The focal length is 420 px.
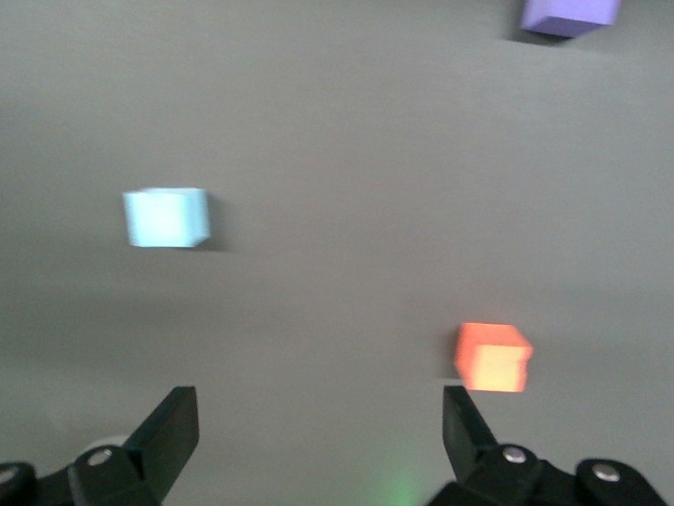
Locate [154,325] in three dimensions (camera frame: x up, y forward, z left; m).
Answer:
(-0.096, 0.554, 0.241)

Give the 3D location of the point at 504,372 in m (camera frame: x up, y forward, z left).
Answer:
(-0.145, 0.505, -0.203)

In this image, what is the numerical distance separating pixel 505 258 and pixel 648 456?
0.391 metres

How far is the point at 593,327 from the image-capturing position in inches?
21.80

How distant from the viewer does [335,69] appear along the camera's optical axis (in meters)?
0.468

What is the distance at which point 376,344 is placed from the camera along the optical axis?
0.561 meters

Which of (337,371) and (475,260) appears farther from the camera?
(337,371)

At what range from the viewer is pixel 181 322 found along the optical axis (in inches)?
21.76

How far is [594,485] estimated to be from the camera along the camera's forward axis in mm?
92

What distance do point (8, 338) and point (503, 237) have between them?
2.174 feet

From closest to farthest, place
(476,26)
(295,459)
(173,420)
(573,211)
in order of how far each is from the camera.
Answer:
(173,420)
(476,26)
(573,211)
(295,459)

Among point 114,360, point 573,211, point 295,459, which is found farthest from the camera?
point 295,459

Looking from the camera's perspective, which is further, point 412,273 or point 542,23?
point 412,273

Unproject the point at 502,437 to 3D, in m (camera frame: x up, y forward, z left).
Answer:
(-0.266, 0.600, -0.239)

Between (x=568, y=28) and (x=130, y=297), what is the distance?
596 mm

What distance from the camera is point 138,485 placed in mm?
92

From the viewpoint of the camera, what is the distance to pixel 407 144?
19.30 inches

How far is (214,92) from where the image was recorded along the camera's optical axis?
1.560 feet

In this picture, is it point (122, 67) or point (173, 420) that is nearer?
point (173, 420)

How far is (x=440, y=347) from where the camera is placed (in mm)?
562

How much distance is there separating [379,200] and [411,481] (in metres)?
0.424

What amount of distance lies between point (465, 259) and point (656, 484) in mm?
474
